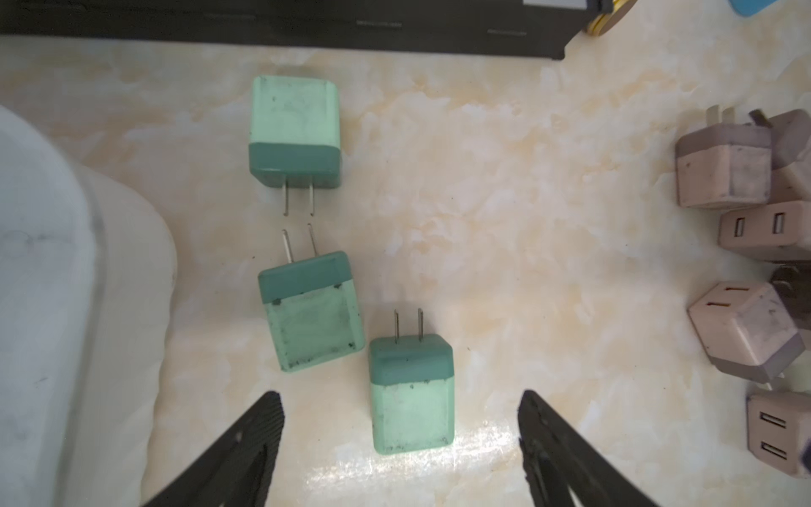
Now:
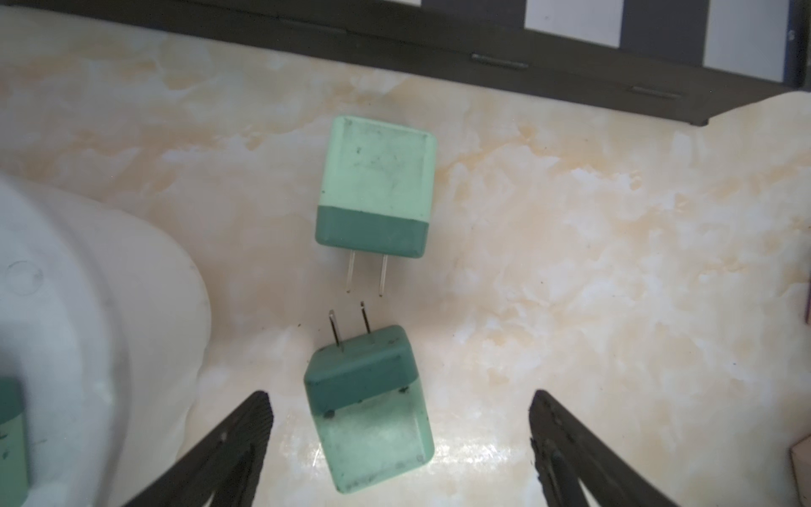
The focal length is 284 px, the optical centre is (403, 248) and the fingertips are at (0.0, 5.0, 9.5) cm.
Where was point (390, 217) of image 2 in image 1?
[306, 145]
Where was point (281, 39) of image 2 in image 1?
[206, 31]
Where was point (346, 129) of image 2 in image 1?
[262, 85]
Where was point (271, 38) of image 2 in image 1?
[198, 32]
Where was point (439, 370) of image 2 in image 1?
[377, 280]
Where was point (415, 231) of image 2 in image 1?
[328, 154]
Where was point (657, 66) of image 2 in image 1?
[494, 9]
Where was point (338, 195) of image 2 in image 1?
[262, 133]
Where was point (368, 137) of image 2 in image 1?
[280, 88]
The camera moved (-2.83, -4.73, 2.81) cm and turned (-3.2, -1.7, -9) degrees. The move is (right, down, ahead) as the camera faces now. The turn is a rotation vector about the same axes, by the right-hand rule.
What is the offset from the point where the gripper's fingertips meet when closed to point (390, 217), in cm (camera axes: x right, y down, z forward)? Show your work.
Match in image 1: (306, 145)
Lens distortion: small
With the camera's turn undone = (306, 145) rotated by (3.2, 1.7, 9) degrees = (332, 114)
Disparity in y = 114 - 217 = -103 px
Pixels from centre = 114 - 248 = -134 px
Depth = (focal length * move down - pixels from centre * move ahead) / disparity = (284 * (-4.73) - (-134) * 2.81) / (-103) = (-1343.32 - (-376.54)) / (-103) = -966.78 / (-103) = 9.4 cm
Right of the camera = (x - centre x) * depth / focal length = (390 - 403) * 9.4 / 284 = -0.4 cm
Down from the camera = (y - centre y) * depth / focal length = (217 - 248) * 9.4 / 284 = -1.0 cm
From the fingertips = (right, down, depth) - fingertips = (-0.4, -1.0, 9.4) - (0.0, 5.0, 9.5) = (-0.4, -6.0, -0.1) cm
Between the fingers? no
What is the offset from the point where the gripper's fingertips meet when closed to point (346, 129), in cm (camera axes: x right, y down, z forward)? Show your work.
Match in image 1: (262, 85)
Lens distortion: small
With the camera's turn undone = (262, 85) rotated by (3.2, 1.7, 9) degrees = (296, 45)
Disparity in y = 45 - 129 = -84 px
Pixels from centre = 45 - 248 = -203 px
Depth = (focal length * move down - pixels from centre * move ahead) / disparity = (284 * (-4.73) - (-203) * 2.81) / (-84) = (-1343.32 - (-570.43)) / (-84) = -772.89 / (-84) = 9.2 cm
Right of the camera ≈ -1.8 cm
Down from the camera ≈ -3.6 cm
From the fingertips = (right, down, depth) - fingertips = (-1.8, -3.6, 9.2) - (0.0, 5.0, 9.5) = (-1.8, -8.6, -0.3) cm
Between the fingers? no
